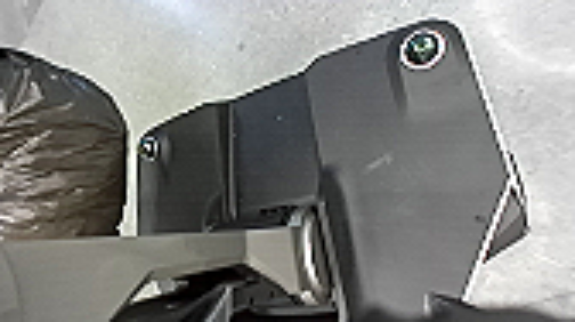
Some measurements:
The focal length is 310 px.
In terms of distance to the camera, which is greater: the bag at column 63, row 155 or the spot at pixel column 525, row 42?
the spot at pixel column 525, row 42
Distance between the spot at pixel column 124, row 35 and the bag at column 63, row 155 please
about 0.970 m
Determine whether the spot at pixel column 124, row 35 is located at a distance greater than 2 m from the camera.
no
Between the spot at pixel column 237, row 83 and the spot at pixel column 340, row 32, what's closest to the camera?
the spot at pixel column 340, row 32
